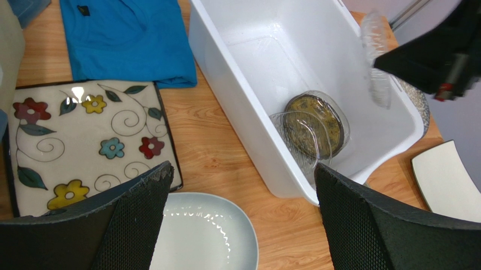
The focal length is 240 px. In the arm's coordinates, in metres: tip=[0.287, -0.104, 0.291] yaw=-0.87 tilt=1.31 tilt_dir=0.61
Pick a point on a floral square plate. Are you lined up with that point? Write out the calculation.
Floral square plate: pixel (89, 131)
Where the gripper would land if lowered vertically: (186, 214)
Error right in the picture ≈ -0.165 m
Error up in the picture ≈ 0.117 m
Picture right, in the arm's axes = (cos(yaw), sin(yaw)) = (cos(-0.87), sin(-0.87)) = (0.645, -0.764)
Picture up, in the arm's axes = (-sin(yaw), cos(yaw)) = (0.764, 0.645)
Move = error right * picture right + error up * picture up = -0.165 * (0.645, -0.764) + 0.117 * (0.764, 0.645) = (-0.017, 0.202) m
Target = tip + move = (0.287, -0.104) + (-0.017, 0.202) = (0.270, 0.098) m
Distance to move = sqrt((-0.017)^2 + 0.202^2) = 0.203 m
Lined up (within 0.02 m)? 0.203 >= 0.02, so no
